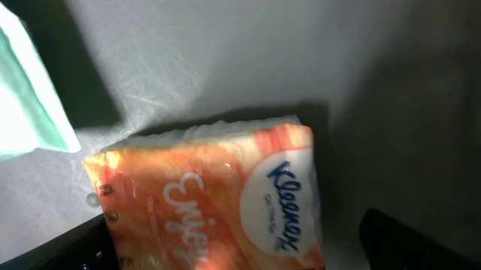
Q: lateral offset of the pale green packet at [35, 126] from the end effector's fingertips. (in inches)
Looks like 2.6 in to the left.
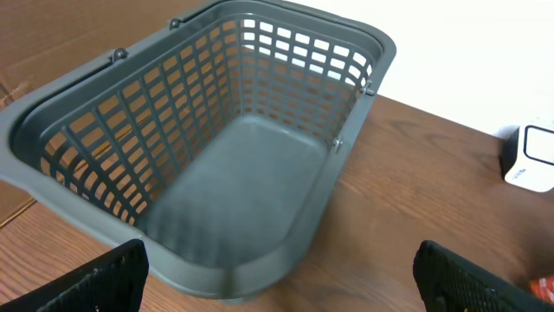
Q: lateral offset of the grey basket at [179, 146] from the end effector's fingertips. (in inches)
Looks like 7.0 in to the left.
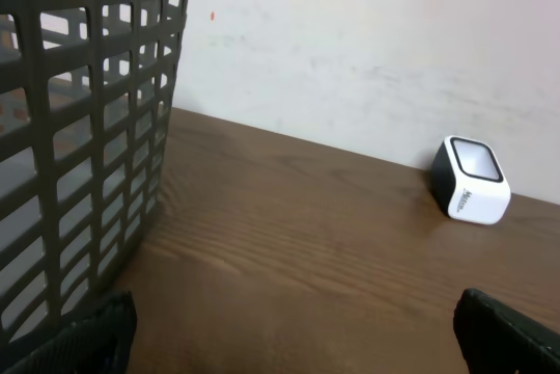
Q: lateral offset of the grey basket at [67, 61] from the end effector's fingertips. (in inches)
Looks like 3.4 in to the left.
